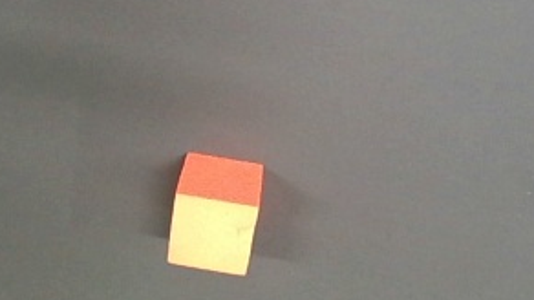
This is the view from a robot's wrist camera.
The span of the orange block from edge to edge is 5.7 cm.
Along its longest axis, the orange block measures 8.4 cm.
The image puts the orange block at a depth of 51.1 cm.
